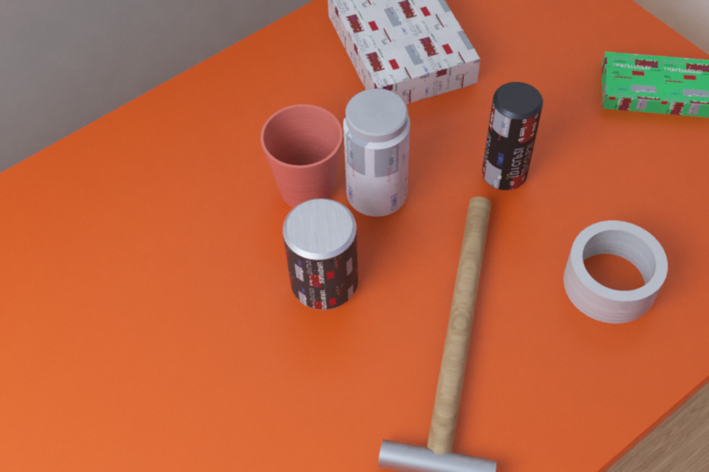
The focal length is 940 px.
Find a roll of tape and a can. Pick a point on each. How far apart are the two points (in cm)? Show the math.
Roll of tape: at (626, 248), depth ≈ 102.7 cm
Can: at (511, 135), depth ≈ 101.0 cm
Difference across the image ≈ 17.7 cm
Depth difference = 102.7 - 101.0 = 1.7 cm
Total distance = √(difference across the image² + depth difference²) = √(17.7² + 1.7²) = 17.8 cm
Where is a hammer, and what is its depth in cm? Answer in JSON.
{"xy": [450, 366], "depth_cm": 94.7}
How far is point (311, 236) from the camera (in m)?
0.935
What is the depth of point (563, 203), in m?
1.085
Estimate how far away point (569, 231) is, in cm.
106.4
